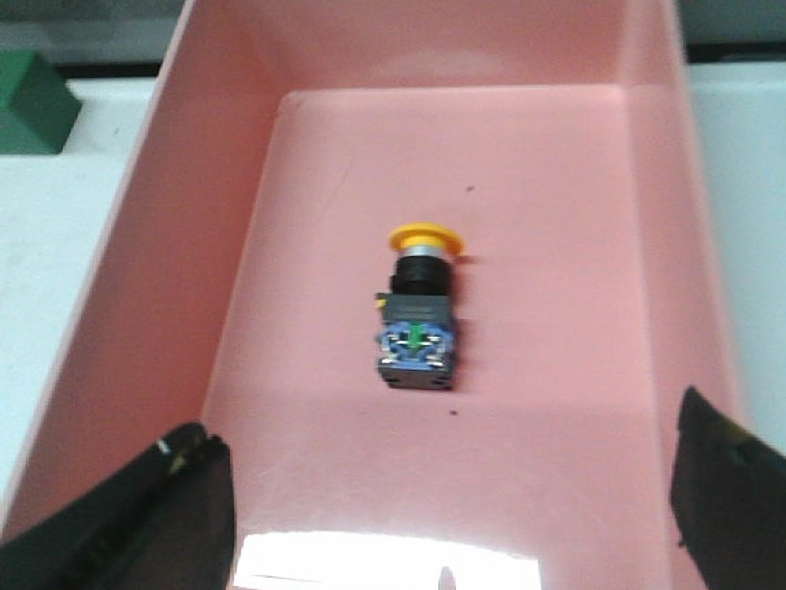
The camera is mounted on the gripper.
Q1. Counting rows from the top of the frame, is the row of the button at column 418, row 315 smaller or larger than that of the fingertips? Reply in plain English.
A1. The row number is smaller for the button at column 418, row 315.

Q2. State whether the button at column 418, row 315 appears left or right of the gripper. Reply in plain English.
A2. I'm going with left.

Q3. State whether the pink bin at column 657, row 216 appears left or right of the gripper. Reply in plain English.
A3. I'm going with right.

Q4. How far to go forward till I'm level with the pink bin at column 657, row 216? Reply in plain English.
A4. 20.9 cm in the pointing direction.

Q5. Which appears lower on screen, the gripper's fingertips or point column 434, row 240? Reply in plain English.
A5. The gripper's fingertips are lower in the camera image.

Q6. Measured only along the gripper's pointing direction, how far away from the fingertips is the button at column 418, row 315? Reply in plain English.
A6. It's 19.6 cm.

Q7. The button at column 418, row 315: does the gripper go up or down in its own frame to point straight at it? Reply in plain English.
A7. The gripper should go down.

